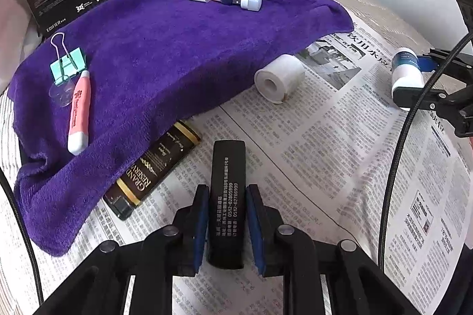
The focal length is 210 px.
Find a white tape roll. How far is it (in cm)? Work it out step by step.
Pixel: (276, 81)
Edges: (270, 62), (291, 93)
Size in pixels = √((291 - 270)² + (93 - 62)²) = 37 px
Actual size ≈ 2.7 cm
Depth = focal length × actual size / size in pixels = 210 × 2.7 / 37 = 15.3 cm
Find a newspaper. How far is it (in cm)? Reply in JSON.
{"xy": [320, 149], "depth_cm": 14.0}
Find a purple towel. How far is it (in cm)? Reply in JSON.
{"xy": [165, 57], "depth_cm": 17.7}
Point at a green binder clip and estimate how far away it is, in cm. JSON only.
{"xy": [67, 66], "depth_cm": 16.2}
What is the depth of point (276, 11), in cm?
22.0
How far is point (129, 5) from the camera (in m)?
0.212
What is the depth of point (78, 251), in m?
0.103
